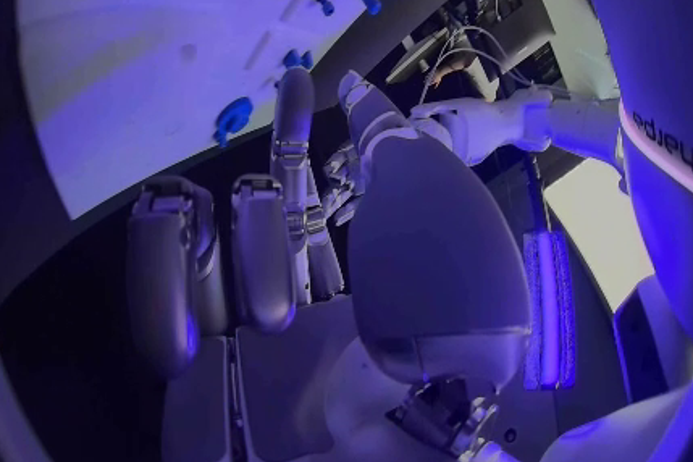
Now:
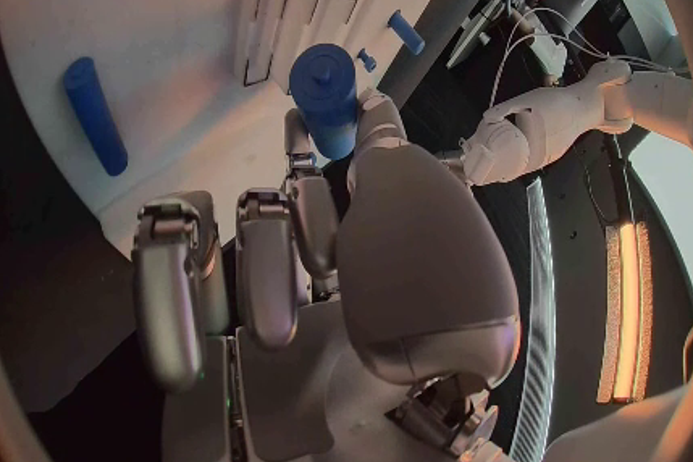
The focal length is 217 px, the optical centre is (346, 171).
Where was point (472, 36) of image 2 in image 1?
[412, 59]
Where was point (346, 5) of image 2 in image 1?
out of view
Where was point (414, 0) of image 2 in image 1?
out of view
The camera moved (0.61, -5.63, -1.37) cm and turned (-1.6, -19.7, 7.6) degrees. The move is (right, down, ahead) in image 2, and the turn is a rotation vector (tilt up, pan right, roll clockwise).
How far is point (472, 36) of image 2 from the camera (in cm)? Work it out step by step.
Match in image 1: (412, 59)
Lens distortion: too large to triangulate
Depth by eye ≈ 150.0 cm
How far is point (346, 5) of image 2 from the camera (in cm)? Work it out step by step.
Match in image 1: out of view, so can't triangulate
Depth by eye ≈ 12.4 cm
